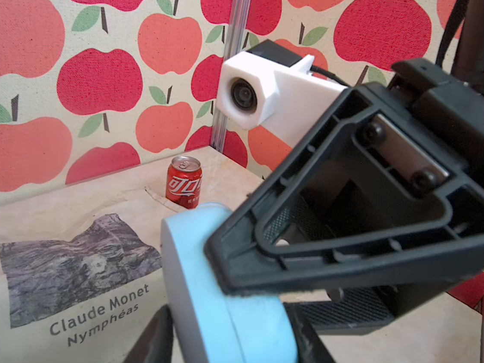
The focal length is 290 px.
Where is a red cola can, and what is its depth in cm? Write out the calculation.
Position in the image: (185, 173)
Edge pixels: (167, 180), (200, 183)
Apparent size = sqrt((200 - 167)^2 + (183 - 180)^2) = 33 px
True size ≈ 6.0 cm
Depth = focal length * true size / apparent size = 290 * 6.0 / 33 = 52.7 cm
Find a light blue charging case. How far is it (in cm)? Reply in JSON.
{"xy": [236, 339], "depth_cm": 7.3}
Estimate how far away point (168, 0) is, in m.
0.67
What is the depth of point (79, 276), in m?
0.33
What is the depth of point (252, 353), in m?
0.07
